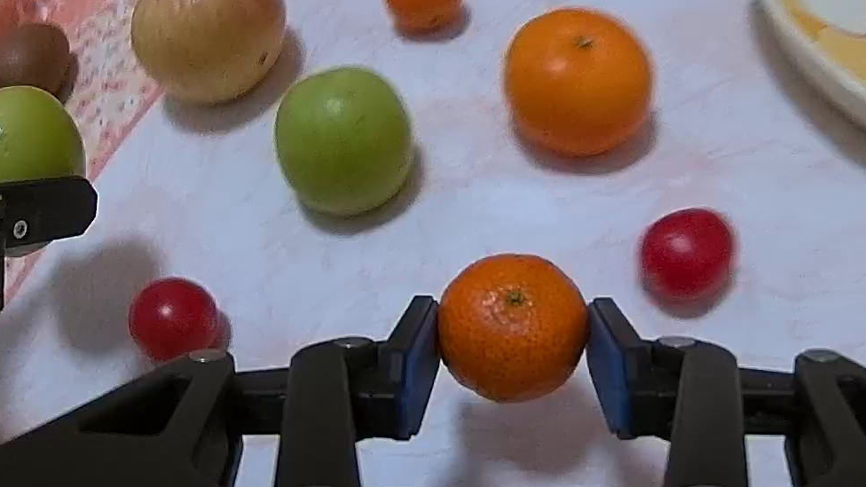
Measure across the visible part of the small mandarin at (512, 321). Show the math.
True span: about 3.2 cm
Edges: (510, 253), (516, 402)
Span in pixels = sqrt((516 - 510)^2 + (402 - 253)^2) = 149 px
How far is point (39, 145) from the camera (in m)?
0.17
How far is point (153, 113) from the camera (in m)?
0.29
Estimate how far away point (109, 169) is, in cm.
27.0
